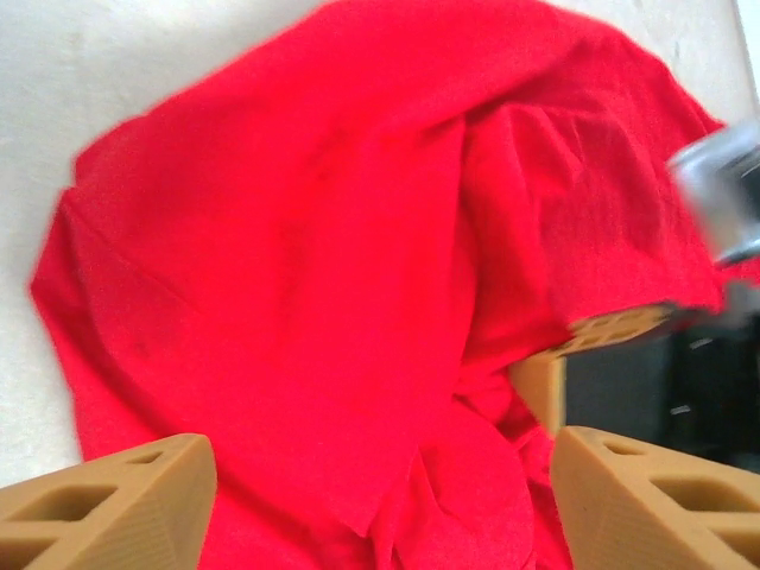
**Is the red cloth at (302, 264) to your left, gripper-wise?**
Yes.

**Along the approach axis, how far is the red cloth ahead of the jaws?**
Around 12.1 cm to go.

